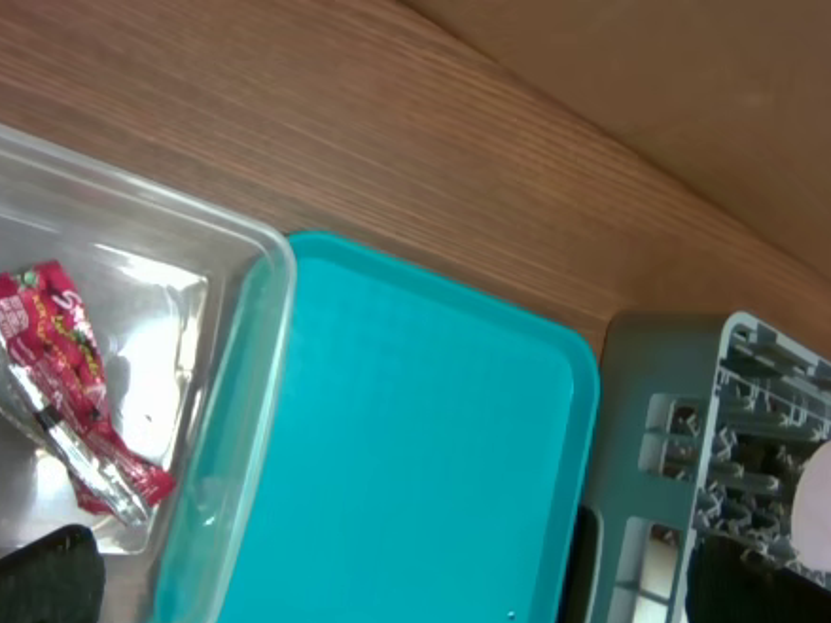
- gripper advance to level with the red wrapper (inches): 7.7
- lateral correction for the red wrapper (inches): left: 6.7
